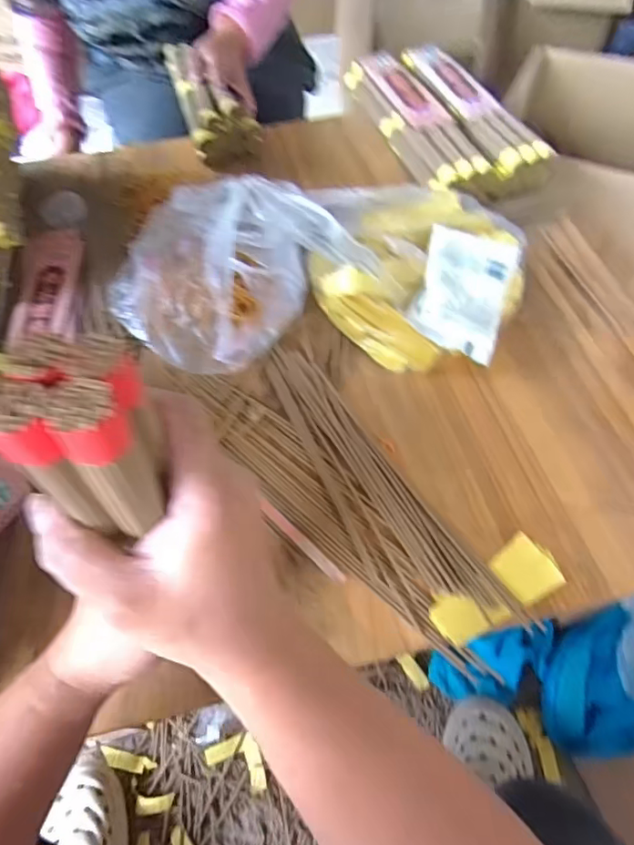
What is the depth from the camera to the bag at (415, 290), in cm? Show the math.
Edges: (308, 278), (524, 278)
True size parallel to the image plane ≈ 23.9 cm
Size in the image = 524 − 308 = 216 px
Focal length ≈ 530 px
Distance = focal length × true size ÷ size in the image = 530 × 23.9 ÷ 216 = 58.6 cm
